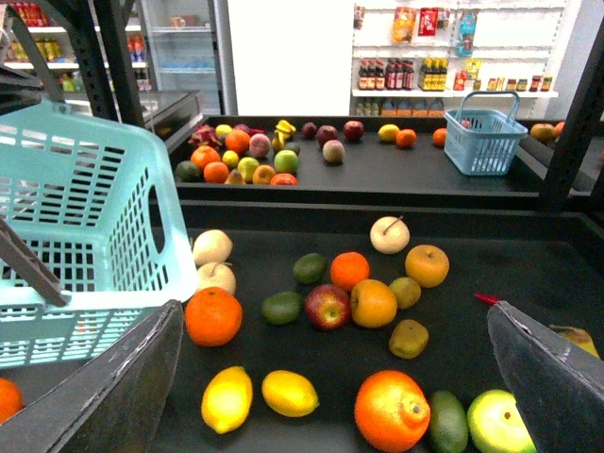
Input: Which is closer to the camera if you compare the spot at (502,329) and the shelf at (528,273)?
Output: spot at (502,329)
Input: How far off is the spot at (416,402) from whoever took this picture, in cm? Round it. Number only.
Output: 46
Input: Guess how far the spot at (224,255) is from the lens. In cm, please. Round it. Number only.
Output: 81
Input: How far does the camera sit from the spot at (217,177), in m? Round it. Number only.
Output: 1.16
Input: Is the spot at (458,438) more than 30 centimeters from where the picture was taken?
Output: Yep
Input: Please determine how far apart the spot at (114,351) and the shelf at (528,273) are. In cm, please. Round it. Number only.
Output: 88
